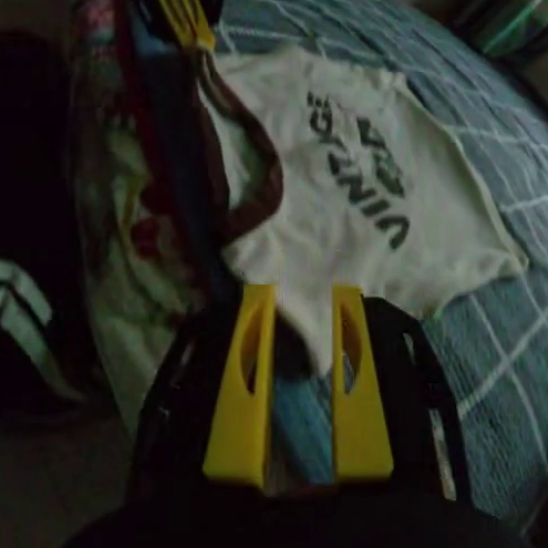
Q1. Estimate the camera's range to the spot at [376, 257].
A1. It's 295 mm away.

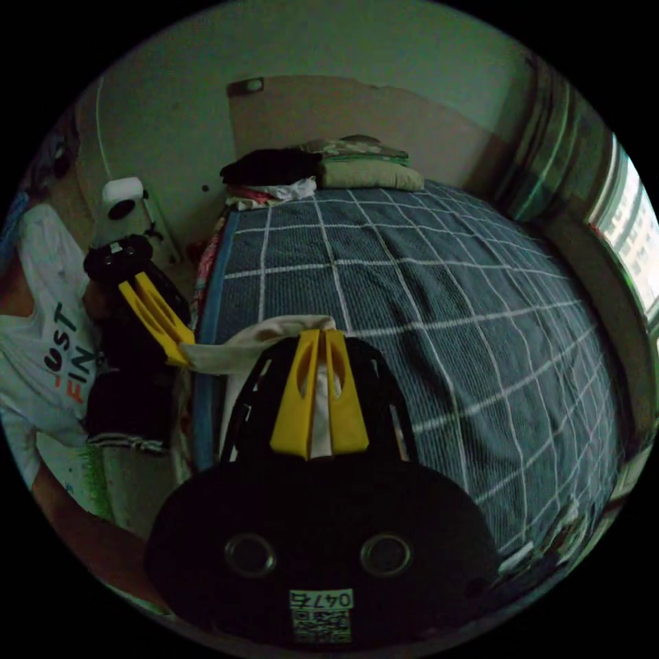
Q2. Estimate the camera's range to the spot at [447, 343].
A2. It's 386 mm away.

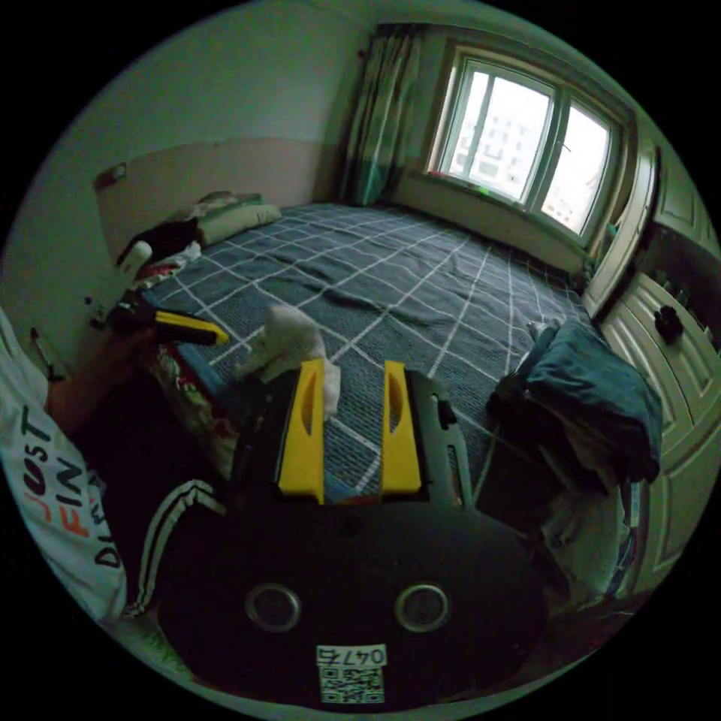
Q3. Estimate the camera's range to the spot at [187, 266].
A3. It's 660 mm away.

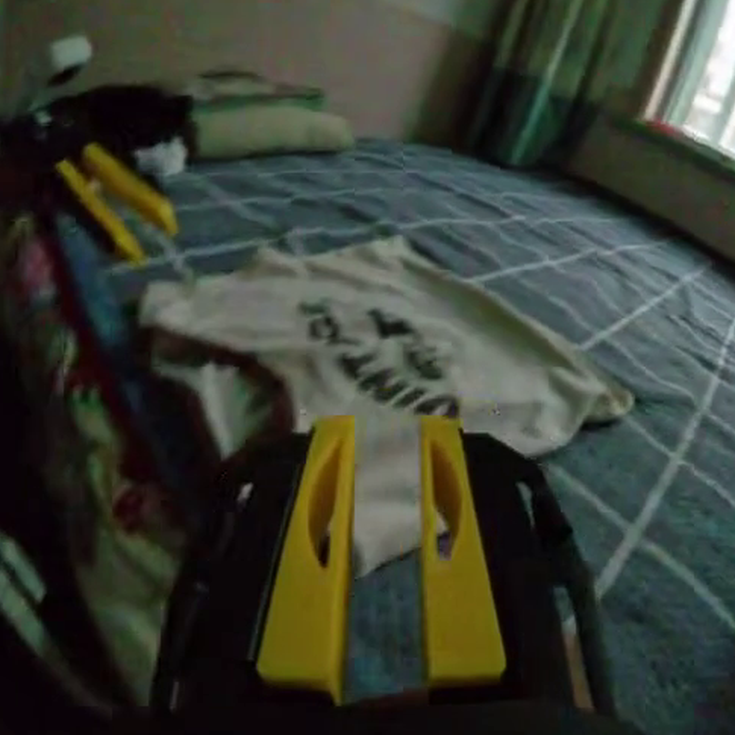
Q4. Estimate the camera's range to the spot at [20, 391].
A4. It's 361 mm away.

